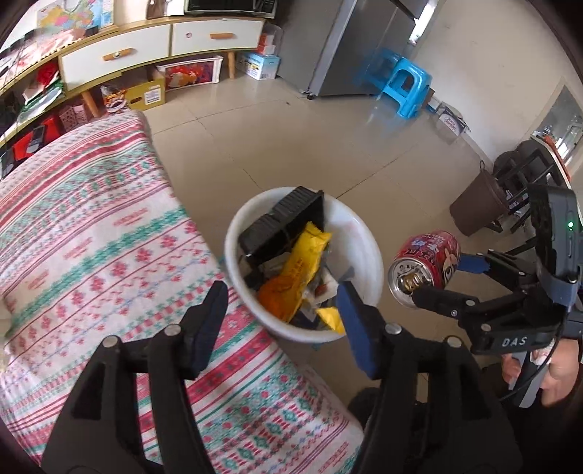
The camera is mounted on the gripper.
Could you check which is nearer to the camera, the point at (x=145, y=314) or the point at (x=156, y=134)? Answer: the point at (x=145, y=314)
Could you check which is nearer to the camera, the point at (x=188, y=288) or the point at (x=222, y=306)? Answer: the point at (x=222, y=306)
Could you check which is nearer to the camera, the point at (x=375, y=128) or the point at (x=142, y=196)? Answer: the point at (x=142, y=196)
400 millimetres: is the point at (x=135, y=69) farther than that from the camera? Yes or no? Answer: yes
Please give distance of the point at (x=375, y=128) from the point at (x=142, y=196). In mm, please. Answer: around 1289 millimetres
